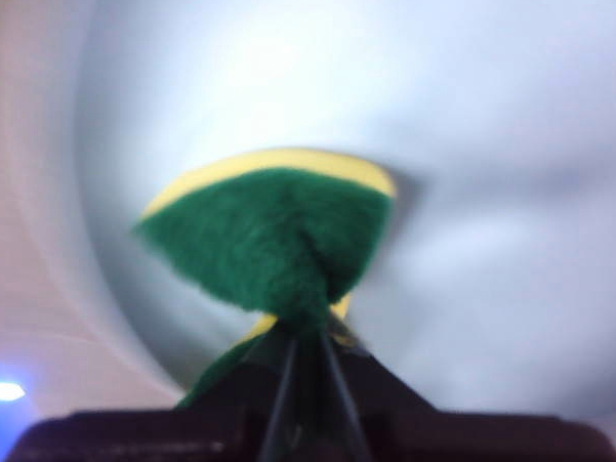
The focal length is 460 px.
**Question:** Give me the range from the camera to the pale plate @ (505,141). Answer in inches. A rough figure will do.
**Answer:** approx. 7 inches

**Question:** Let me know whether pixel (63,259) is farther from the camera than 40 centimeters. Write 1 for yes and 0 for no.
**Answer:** 0

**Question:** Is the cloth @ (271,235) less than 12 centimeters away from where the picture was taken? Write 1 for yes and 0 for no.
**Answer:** 0

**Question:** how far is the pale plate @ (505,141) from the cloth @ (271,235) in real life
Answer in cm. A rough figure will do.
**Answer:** approx. 10 centimeters

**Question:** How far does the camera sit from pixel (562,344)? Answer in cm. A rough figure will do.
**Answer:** approx. 19 centimeters

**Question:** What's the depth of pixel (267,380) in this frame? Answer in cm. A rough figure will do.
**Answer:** approx. 9 centimeters

